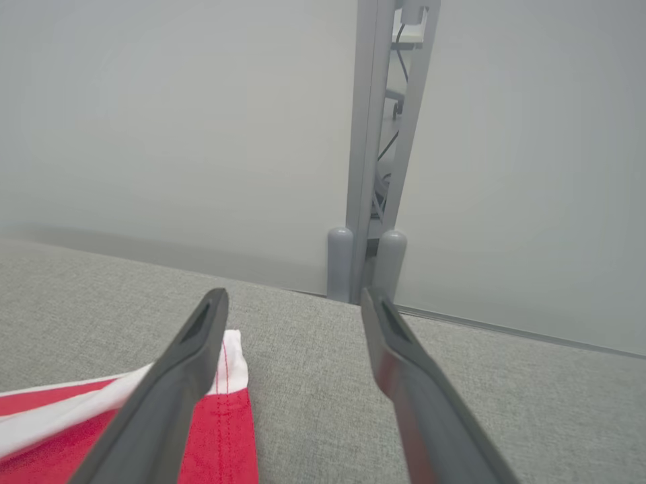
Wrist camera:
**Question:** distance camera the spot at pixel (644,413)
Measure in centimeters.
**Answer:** 22.7 centimeters

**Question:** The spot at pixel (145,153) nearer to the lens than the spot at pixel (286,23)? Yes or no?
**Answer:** No

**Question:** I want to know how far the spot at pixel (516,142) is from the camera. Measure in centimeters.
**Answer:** 37.1 centimeters

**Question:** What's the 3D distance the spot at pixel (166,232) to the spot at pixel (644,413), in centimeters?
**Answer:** 58.9 centimeters

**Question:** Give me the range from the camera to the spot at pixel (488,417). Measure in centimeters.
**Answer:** 21.6 centimeters

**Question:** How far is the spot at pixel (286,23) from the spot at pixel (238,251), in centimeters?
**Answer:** 33.2 centimeters

